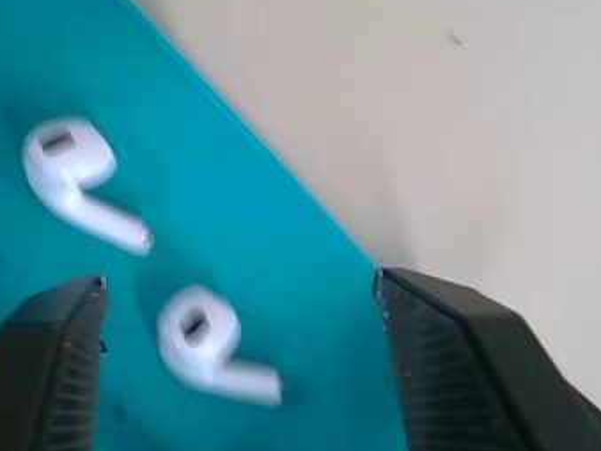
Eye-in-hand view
Quick one: depth of the spot at (156, 174), in centimetres? Answer: 21.5 centimetres
what depth is the earbud near (208, 343) at
Report lengths in centimetres. Answer: 20.6 centimetres
Depth of the spot at (160, 2) from the viewer, in centimetres? Answer: 21.8 centimetres
